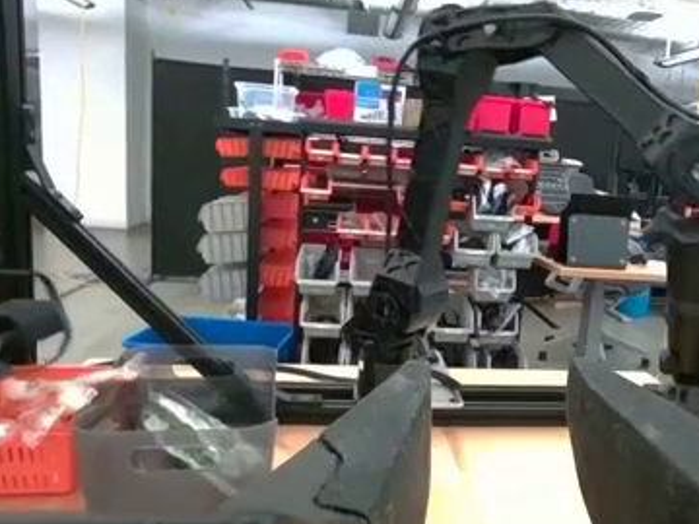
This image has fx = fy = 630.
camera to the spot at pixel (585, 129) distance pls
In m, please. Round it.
Around 4.1 m.
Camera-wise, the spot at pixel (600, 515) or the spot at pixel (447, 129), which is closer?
The spot at pixel (600, 515).
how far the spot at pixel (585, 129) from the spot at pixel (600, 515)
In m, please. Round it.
Around 4.4 m.
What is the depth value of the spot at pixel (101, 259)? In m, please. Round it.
Around 0.6 m.
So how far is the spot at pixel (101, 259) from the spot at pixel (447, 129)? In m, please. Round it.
Around 0.3 m.
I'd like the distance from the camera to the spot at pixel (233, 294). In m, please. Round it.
Around 2.7 m.
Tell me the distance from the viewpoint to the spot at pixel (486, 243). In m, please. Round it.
Around 2.1 m.
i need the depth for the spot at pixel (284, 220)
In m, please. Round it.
Around 2.5 m.
